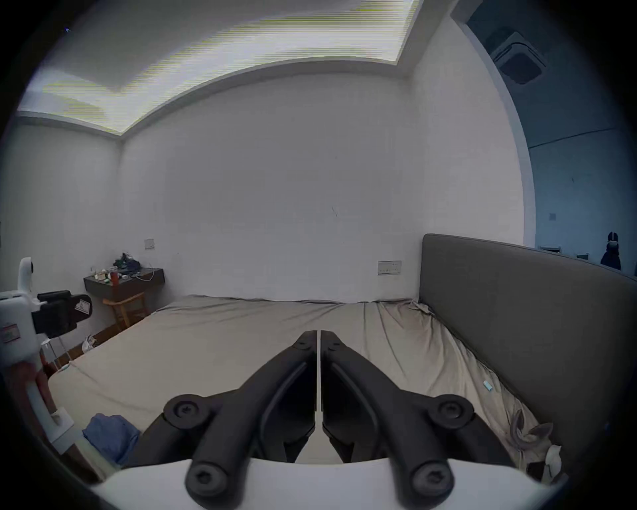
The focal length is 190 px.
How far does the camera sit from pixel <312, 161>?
Around 121.0 centimeters.
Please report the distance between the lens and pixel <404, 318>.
Around 104.0 centimeters.
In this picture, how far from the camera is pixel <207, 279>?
Around 139.8 centimeters.
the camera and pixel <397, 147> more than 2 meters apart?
No.
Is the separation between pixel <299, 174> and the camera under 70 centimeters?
No.
